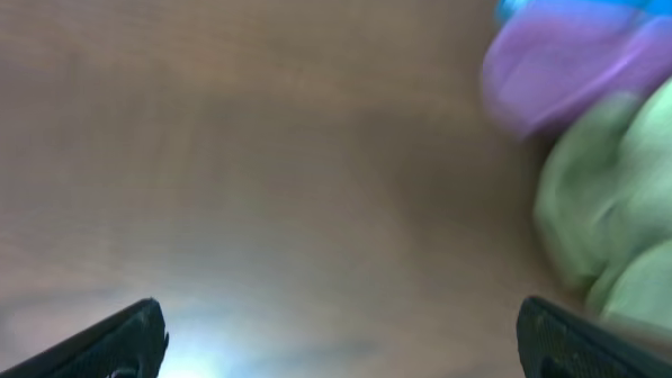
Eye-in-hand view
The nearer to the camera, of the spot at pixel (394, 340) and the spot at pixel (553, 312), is the spot at pixel (553, 312).
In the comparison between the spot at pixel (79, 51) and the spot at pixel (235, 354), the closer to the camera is the spot at pixel (235, 354).
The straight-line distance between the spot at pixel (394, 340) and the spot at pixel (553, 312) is 0.20 metres.
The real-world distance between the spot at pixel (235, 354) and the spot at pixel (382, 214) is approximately 0.15 metres.
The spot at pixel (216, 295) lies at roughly 0.28 metres from the camera.
